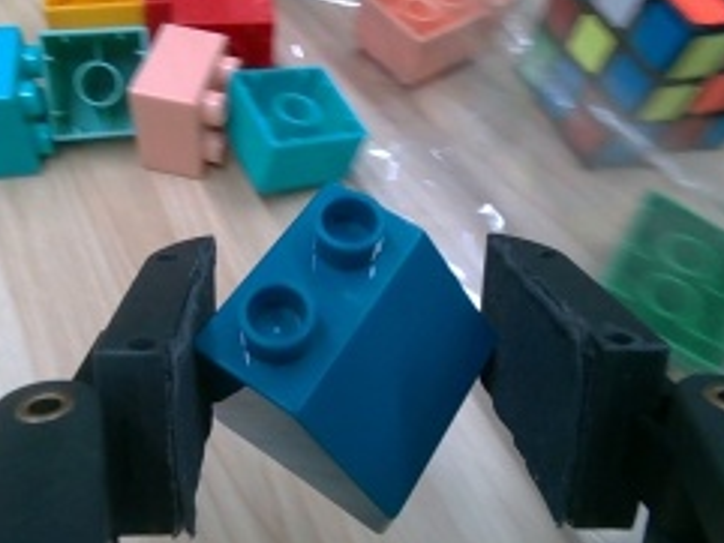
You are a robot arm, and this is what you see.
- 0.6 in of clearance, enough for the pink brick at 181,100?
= Nope.
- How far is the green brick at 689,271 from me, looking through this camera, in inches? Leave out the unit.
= 6.5
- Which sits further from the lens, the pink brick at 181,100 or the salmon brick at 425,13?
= salmon brick
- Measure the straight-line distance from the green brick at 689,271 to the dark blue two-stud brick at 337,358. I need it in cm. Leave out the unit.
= 13.0
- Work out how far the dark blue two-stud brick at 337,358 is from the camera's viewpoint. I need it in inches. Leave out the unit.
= 3.0
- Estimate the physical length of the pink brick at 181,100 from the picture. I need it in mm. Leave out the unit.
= 42
